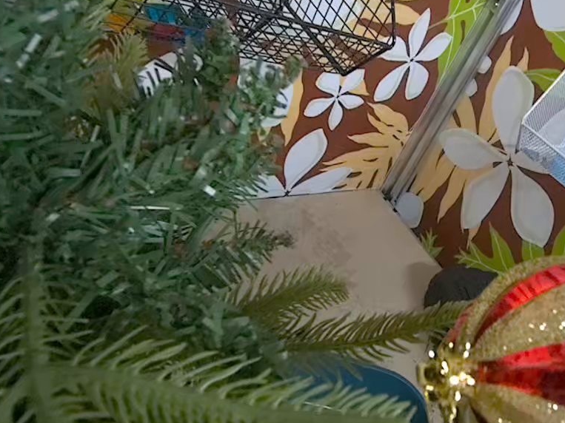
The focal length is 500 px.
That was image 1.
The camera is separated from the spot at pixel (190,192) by 16.8 centimeters.
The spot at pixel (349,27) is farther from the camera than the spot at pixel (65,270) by 45.4 centimeters.
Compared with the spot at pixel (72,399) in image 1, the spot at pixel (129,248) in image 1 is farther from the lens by 3.2 centimeters.
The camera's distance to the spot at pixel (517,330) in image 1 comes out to 10.7 centimeters.
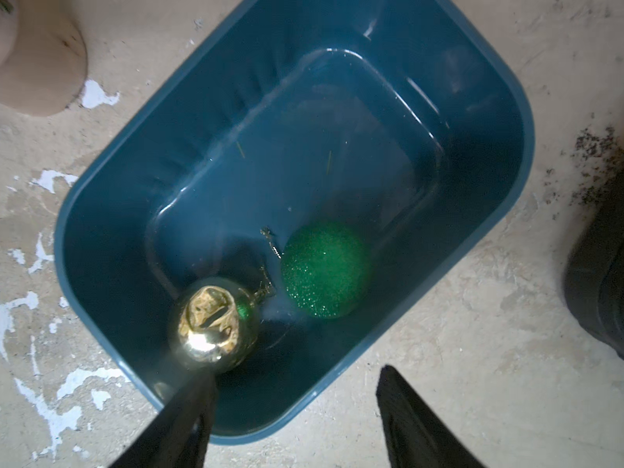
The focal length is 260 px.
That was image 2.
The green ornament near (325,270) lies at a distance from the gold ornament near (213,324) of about 7.2 centimeters.
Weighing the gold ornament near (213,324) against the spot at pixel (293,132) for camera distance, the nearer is the gold ornament near (213,324).
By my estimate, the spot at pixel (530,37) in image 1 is 68.6 centimeters from the camera.
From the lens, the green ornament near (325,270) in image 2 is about 14.8 centimeters away.
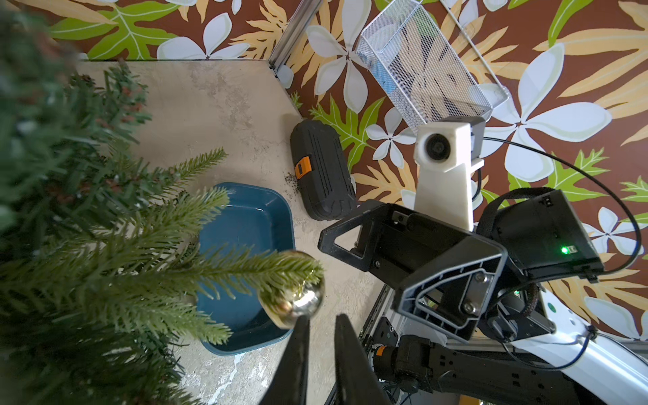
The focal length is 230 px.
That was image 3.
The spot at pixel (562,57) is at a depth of 39.2 centimeters.
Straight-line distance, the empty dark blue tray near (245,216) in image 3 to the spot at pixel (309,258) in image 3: 36.5 centimeters.
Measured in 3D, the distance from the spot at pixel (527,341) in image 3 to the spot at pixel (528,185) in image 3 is 37.9 centimeters.
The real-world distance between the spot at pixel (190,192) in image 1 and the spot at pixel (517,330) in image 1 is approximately 10.5 centimeters.
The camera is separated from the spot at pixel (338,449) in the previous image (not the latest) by 20.7 centimeters.
